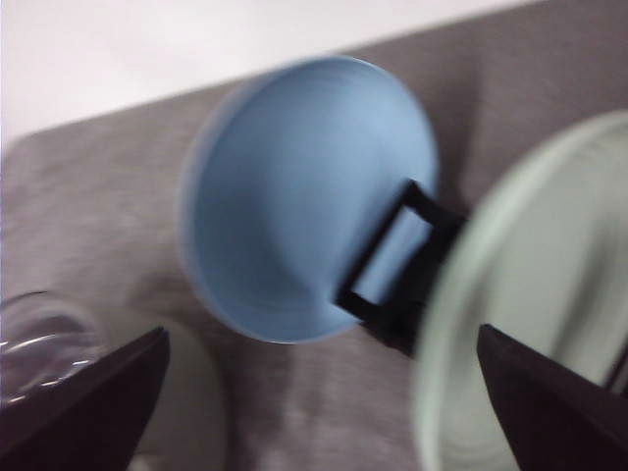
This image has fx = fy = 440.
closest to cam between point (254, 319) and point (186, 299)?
point (254, 319)
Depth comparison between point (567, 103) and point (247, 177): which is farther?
point (567, 103)
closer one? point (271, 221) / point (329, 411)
point (271, 221)
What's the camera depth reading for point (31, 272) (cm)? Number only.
65.2
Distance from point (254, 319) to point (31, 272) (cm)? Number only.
51.6
